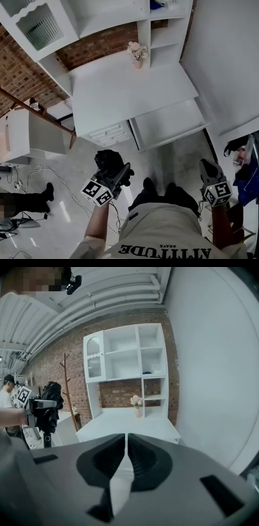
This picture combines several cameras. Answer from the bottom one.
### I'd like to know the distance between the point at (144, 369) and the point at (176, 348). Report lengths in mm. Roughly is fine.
642

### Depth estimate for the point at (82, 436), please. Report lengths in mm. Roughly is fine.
650

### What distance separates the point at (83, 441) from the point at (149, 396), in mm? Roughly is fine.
969

